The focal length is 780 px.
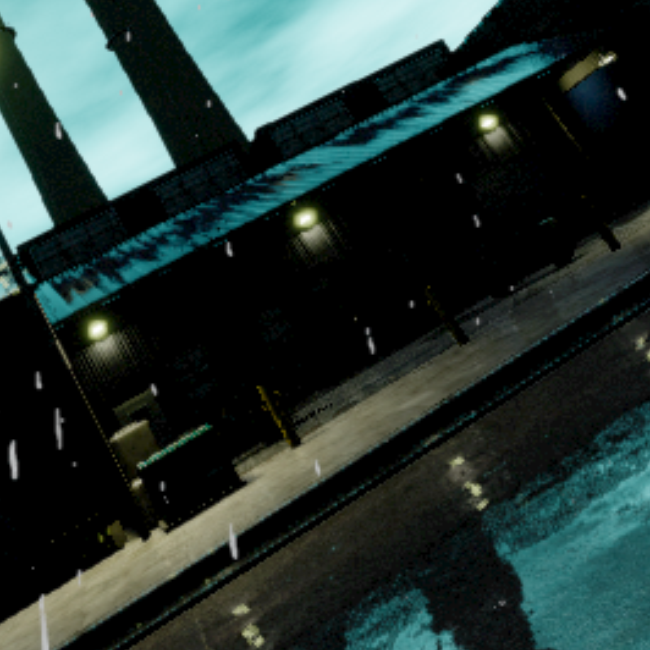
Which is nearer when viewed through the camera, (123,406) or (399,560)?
(399,560)

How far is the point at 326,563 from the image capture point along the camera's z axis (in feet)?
25.3

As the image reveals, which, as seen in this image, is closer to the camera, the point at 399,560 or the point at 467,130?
the point at 399,560

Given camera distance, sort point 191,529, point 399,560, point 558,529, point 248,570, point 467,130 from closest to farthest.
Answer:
point 558,529 → point 399,560 → point 248,570 → point 191,529 → point 467,130

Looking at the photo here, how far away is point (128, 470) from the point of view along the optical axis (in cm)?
1745

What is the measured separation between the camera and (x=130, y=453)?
1751 cm

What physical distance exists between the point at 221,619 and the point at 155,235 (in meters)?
22.0

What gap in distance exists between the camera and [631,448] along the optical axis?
637 cm

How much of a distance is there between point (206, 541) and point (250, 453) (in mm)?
9450

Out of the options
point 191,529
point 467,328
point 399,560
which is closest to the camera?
point 399,560

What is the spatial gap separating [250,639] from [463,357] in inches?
308

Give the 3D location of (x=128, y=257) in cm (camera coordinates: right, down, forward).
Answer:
(-689, -236, 2662)

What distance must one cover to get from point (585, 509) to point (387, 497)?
11.0 feet

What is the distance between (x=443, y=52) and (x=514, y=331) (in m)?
28.3

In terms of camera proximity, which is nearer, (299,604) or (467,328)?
(299,604)

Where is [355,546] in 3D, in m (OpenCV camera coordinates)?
(0.18, 1.88, 7.75)

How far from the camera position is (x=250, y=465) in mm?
17256

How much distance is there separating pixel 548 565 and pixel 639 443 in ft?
5.25

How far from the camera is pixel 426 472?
8963mm

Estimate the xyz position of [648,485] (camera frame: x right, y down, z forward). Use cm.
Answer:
(189, 88, 558)

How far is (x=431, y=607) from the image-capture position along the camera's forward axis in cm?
553

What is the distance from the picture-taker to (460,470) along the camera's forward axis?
832 cm

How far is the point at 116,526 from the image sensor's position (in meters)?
16.9
